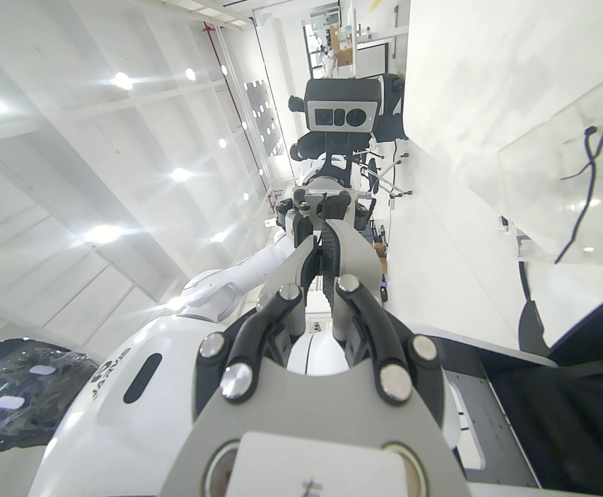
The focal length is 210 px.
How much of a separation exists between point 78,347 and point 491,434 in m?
5.566

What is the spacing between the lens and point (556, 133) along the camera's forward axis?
0.167m

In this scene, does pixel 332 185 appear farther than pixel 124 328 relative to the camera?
No

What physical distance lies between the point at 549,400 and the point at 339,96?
660 millimetres

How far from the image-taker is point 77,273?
3461mm

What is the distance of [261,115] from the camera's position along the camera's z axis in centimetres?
677.0

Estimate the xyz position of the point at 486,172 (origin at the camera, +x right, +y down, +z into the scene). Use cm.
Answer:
(20.1, -7.2, 25.3)

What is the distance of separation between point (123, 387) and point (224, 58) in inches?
317.53

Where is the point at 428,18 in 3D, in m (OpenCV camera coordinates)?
(0.187, -0.366, 0.359)

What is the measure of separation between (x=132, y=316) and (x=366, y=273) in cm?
575.0

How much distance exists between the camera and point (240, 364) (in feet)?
0.197

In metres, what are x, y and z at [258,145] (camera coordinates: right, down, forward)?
(-2.101, -3.003, 7.181)

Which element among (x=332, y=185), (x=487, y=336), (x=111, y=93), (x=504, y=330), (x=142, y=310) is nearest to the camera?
(x=332, y=185)

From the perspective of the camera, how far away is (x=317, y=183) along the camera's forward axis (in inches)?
9.50

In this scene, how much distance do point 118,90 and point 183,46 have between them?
2.169 m

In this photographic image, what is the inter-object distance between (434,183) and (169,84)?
588.5 cm

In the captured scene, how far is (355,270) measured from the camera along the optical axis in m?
0.093

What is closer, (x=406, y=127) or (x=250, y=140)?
(x=406, y=127)

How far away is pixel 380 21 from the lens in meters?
2.884

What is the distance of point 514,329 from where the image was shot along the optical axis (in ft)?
3.662

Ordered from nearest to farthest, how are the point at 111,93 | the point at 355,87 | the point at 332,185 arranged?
the point at 355,87 → the point at 332,185 → the point at 111,93

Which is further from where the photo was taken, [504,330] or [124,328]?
[124,328]

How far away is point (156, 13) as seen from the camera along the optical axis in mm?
4395
